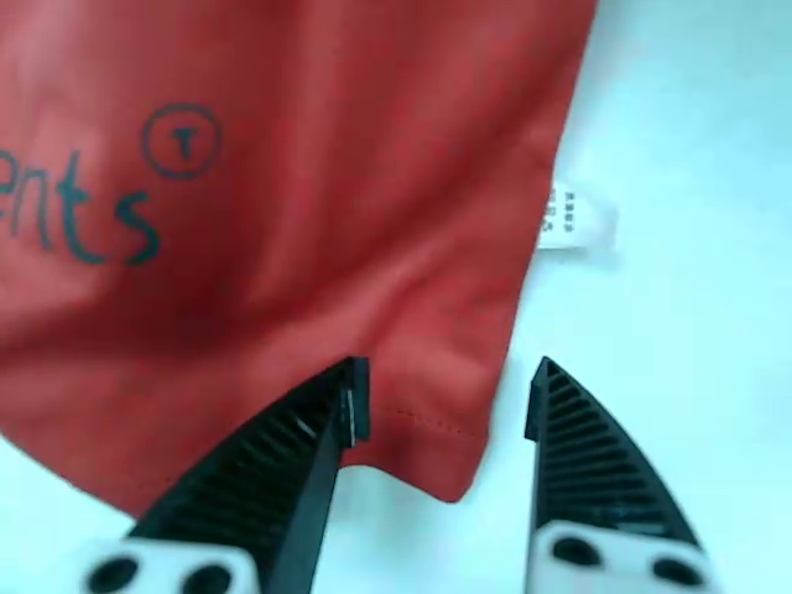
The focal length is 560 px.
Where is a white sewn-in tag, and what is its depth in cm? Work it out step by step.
Location: (576, 223)
Edge pixels: (545, 215), (615, 231)
Size in the image = √((615 - 545)² + (231 - 215)²) = 72 px
True size ≈ 1.5 cm
Distance from the camera = focal length · true size / size in the image = 560 · 1.5 / 72 = 11.7 cm
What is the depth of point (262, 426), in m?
0.10
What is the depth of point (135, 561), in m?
0.07
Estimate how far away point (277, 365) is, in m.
0.13
